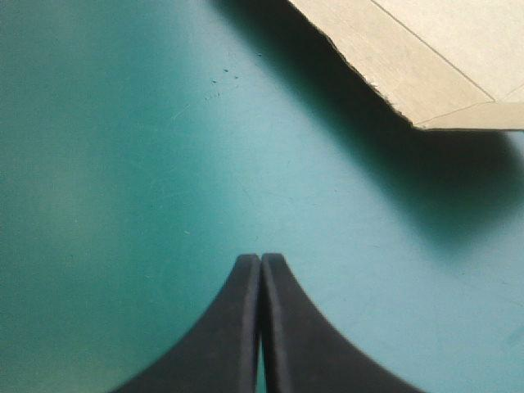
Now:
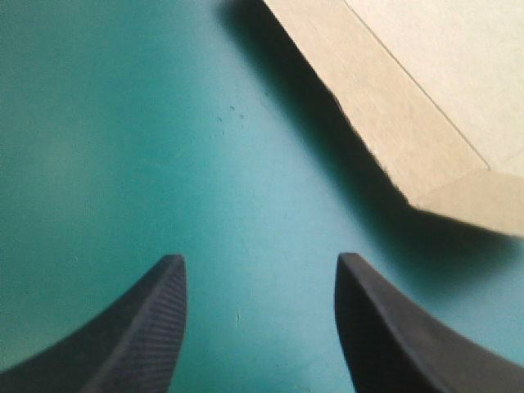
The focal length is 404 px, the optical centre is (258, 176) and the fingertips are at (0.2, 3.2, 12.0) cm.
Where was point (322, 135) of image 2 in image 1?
[319, 87]
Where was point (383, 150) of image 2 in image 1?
[382, 81]
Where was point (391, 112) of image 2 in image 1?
[388, 52]
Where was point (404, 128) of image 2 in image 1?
[402, 65]
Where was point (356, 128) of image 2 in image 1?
[352, 63]
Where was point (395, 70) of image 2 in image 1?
[387, 19]
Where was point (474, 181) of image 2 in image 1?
[480, 108]
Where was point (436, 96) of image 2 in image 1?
[432, 40]
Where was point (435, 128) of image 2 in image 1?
[434, 67]
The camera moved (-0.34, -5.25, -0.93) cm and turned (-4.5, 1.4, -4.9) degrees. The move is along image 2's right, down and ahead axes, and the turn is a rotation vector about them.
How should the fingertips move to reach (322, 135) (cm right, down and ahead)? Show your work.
Same point in image 1: (319, 87)
Lens distortion: small
Without the rotation = (319, 87) rotated by (4.5, -1.4, 4.9) degrees = (319, 59)
Shift in y = 59 - 135 = -76 px
Pixels from centre = 59 - 176 = -117 px
Depth = (focal length * move down - pixels from centre * move ahead) / shift = (404 * (-5.25) - (-117) * (-0.93)) / (-76) = (-2121 - 108.81) / (-76) = -2229.81 / (-76) = 29.3 cm
Right of the camera = (x - centre x) * depth / focal length = (322 - 258) * 29.3 / 404 = 4.6 cm
Down from the camera = (y - centre y) * depth / focal length = (135 - 176) * 29.3 / 404 = -3.0 cm
From the fingertips = (right, down, depth) - fingertips = (4.6, -3.0, 29.3) - (0.2, 3.2, 12.0) = (4.4, -6.2, 17.3) cm
Would closing now pinch that exact spot? no
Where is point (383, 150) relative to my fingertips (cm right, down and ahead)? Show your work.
Same point in image 1: (382, 81)
Lens distortion: small
Without the rotation = (382, 81) rotated by (4.5, -1.4, 4.9) degrees = (383, 58)
Shift in y = 58 - 150 = -92 px
Pixels from centre = 58 - 176 = -118 px
Depth = (focal length * move down - pixels from centre * move ahead) / shift = (404 * (-5.25) - (-118) * (-0.93)) / (-92) = (-2121 - 109.74) / (-92) = -2230.74 / (-92) = 24.2 cm
Right of the camera = (x - centre x) * depth / focal length = (383 - 258) * 24.2 / 404 = 7.5 cm
Down from the camera = (y - centre y) * depth / focal length = (150 - 176) * 24.2 / 404 = -1.6 cm
From the fingertips = (right, down, depth) - fingertips = (7.5, -1.6, 24.2) - (0.2, 3.2, 12.0) = (7.3, -4.8, 12.2) cm
Would closing now pinch that exact spot? no
